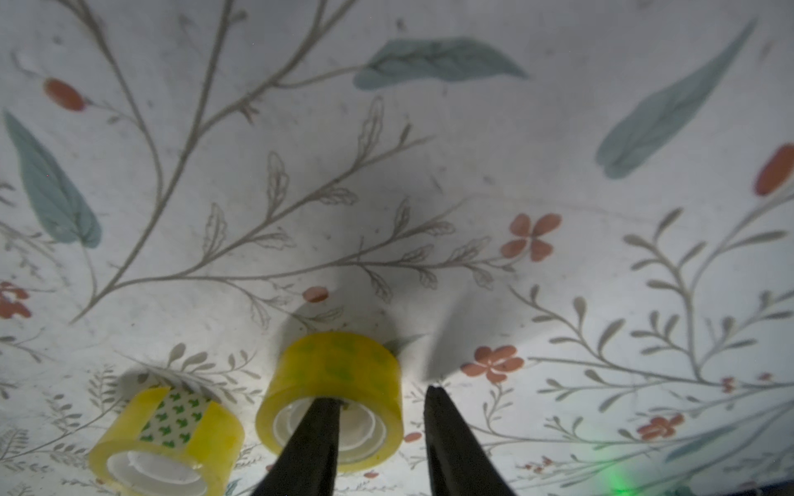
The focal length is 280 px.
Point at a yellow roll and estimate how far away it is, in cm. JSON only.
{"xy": [169, 447], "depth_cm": 9.7}
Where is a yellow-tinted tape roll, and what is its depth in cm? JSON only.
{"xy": [332, 364], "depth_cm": 8.5}
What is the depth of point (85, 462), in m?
0.14
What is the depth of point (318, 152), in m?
0.07
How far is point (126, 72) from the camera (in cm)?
6.1
